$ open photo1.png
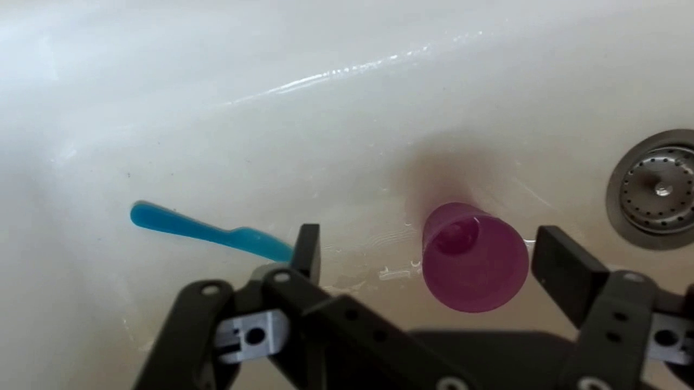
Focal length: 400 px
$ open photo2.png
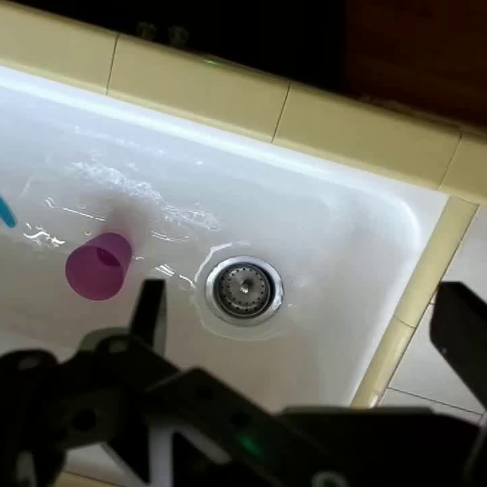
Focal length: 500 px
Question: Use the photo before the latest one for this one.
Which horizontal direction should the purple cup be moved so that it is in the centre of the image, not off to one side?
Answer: Left

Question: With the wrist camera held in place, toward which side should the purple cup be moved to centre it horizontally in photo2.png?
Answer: Right

